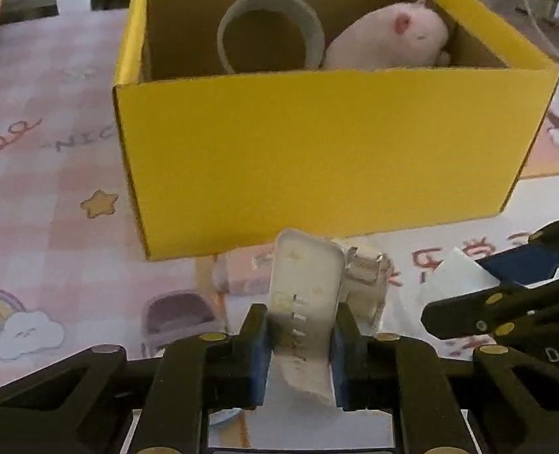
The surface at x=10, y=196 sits 310 mm from the camera.
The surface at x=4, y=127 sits 365 mm from the camera.
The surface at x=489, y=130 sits 256 mm from the camera.
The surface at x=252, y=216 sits 268 mm from the camera.
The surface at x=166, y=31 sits 384 mm from the camera.
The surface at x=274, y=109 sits 219 mm from the camera.
